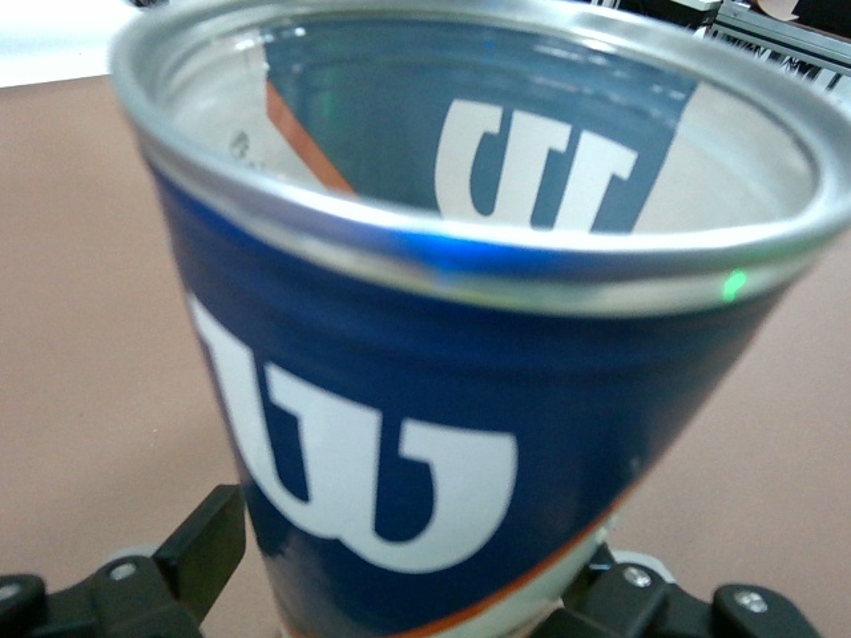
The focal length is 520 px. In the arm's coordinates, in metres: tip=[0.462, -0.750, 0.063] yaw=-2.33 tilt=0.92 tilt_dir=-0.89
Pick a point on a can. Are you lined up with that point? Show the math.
Can: pixel (399, 334)
Where the gripper would land if lowered vertically: (379, 593)
Gap right in the image ≈ -0.011 m (measured in the arm's xy plane; from this camera angle, the point appears right of the landing spot)
Gap up in the image ≈ -0.026 m (measured in the arm's xy plane; from this camera angle, the point appears above the landing spot)
Image right, in the arm's axes = (cos(yaw), sin(yaw)) = (cos(-2.33), sin(-2.33)) = (-0.688, -0.725)
Image up, in the arm's axes = (-sin(yaw), cos(yaw)) = (0.725, -0.688)
Move = gap right × image right + gap up × image up = -0.011 × (-0.688, -0.725) + (-0.026) × (0.725, -0.688) = (-0.011, 0.026) m
Goal = tip + move = (0.462, -0.750) + (-0.011, 0.026) = (0.451, -0.724) m
Length of the move = √((-0.011)² + 0.026²) = 0.028 m
Lined up (within 0.02 m)? 0.028 ≥ 0.02, so no
